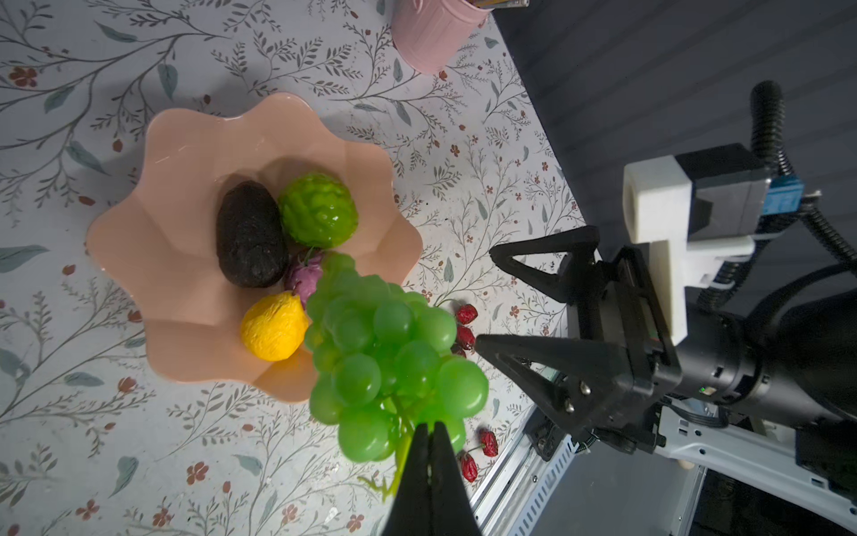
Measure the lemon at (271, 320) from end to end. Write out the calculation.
True span ~ 4.9 cm
Edge pixels: (255, 304), (298, 347)
Span in the image = sqrt((298 - 255)**2 + (347 - 304)**2) = 61 px
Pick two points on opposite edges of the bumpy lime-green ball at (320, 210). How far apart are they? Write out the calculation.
True span ~ 6.5 cm
Edge pixels: (284, 226), (351, 198)
Span in the image = sqrt((351 - 284)**2 + (226 - 198)**2) = 73 px
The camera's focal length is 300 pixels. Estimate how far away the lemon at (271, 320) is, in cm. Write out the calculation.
Depth = focal length * true span / span in the image = 300 * 4.9 / 61 = 24.1 cm
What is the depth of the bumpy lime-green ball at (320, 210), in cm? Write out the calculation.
Depth = focal length * true span / span in the image = 300 * 6.5 / 73 = 26.7 cm
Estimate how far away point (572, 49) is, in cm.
51.4
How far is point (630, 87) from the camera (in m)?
0.48
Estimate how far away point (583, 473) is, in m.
0.53
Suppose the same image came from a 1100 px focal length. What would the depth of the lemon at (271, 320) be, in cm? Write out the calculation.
Depth = focal length * true span / span in the image = 1100 * 4.9 / 61 = 88.4 cm
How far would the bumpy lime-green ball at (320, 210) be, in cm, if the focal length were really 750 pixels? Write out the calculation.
Depth = focal length * true span / span in the image = 750 * 6.5 / 73 = 66.8 cm
